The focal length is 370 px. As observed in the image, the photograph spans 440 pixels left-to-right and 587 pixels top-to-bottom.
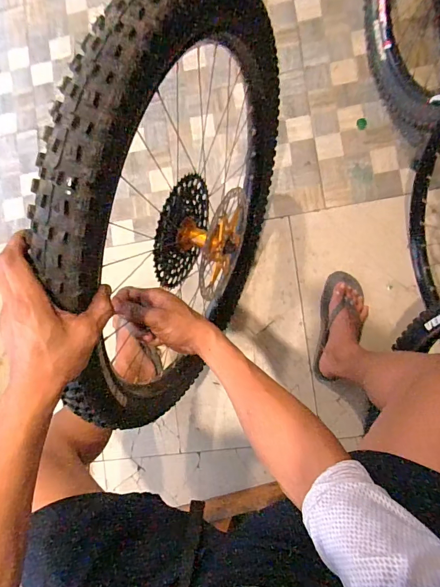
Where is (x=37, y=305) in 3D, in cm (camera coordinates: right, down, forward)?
(-16.6, 1.2, 33.9)

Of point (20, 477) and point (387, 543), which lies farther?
point (20, 477)

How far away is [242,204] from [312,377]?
47.5cm

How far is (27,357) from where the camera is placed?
33.8 cm

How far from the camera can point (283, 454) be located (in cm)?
40.2

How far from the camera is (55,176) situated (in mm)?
335

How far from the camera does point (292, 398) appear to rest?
433 mm

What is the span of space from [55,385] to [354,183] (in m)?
0.936

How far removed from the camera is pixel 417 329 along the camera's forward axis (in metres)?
0.756

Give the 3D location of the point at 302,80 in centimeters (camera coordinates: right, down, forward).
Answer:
(23.3, -58.7, 108.1)

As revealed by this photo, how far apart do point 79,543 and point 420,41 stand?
1.253 metres

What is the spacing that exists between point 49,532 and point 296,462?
360 mm

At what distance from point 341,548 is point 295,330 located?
2.294 ft

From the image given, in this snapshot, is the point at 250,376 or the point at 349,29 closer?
the point at 250,376

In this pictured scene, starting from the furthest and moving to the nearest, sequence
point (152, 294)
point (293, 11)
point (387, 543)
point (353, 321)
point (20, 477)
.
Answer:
point (293, 11)
point (353, 321)
point (152, 294)
point (20, 477)
point (387, 543)

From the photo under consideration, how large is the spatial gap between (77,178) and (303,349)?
75.3cm

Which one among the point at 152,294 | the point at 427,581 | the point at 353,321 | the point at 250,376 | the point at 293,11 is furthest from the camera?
the point at 293,11

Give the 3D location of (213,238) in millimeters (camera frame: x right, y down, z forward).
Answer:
(-10, -89, 629)

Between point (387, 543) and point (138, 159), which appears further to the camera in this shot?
point (138, 159)

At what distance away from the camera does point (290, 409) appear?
0.418 metres

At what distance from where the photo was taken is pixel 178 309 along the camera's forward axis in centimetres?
49.8

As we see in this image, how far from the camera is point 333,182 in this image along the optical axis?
1037 mm

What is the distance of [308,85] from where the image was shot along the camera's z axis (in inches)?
42.28
